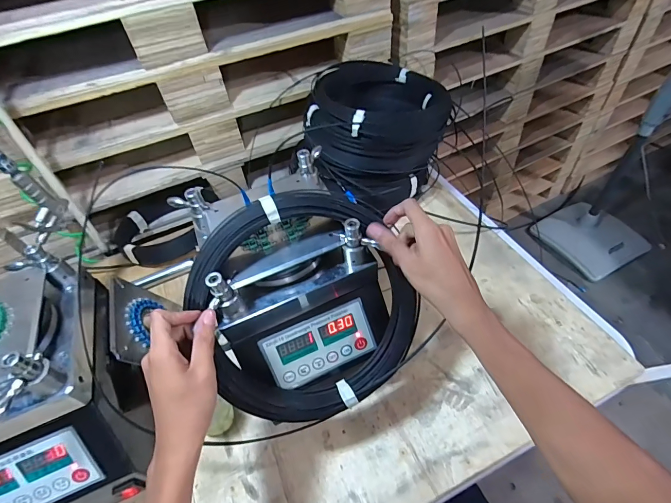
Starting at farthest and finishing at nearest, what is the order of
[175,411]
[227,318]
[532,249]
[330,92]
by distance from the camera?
[532,249] > [330,92] > [227,318] > [175,411]

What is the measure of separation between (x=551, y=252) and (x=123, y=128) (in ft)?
5.721

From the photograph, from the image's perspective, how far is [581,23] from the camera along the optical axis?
1297 mm

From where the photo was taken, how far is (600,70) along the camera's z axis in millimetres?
1350

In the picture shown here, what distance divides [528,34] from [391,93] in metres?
0.574

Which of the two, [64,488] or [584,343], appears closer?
[64,488]

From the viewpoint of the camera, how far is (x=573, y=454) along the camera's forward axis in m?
0.324

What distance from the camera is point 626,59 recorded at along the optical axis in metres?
1.349

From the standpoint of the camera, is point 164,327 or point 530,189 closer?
point 164,327

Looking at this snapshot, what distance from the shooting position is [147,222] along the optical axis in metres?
0.999

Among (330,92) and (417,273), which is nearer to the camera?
(417,273)

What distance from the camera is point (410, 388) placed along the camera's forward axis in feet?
1.980

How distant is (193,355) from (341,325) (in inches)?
8.20

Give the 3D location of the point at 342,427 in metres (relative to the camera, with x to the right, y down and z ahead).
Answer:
(0.011, 0.280, 0.572)

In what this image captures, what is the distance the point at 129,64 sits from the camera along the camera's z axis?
0.766m

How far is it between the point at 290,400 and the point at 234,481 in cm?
19.7

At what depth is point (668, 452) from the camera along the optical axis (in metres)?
1.175

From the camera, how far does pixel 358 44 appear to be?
895mm

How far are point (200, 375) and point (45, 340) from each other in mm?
234

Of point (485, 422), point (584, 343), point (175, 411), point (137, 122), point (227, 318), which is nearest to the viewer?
point (175, 411)

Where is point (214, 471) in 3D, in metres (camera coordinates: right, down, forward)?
(-0.186, 0.339, 0.555)

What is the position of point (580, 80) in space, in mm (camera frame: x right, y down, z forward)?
(948, -662, 1390)

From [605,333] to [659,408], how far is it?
3.165 feet
